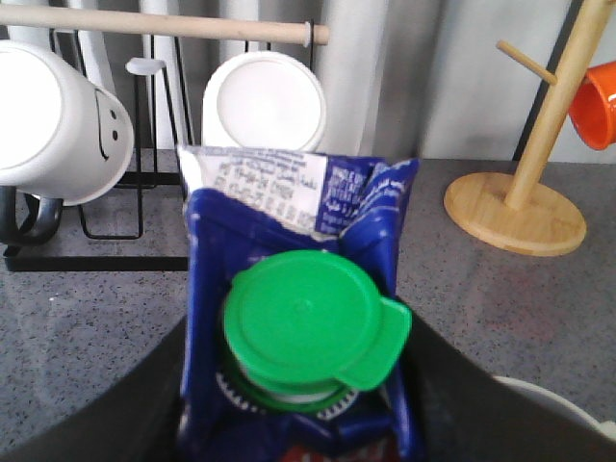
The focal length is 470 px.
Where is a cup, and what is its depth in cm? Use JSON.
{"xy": [593, 105], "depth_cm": 41.0}
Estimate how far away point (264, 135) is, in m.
0.277
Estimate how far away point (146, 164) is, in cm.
48.3
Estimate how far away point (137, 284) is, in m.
0.358
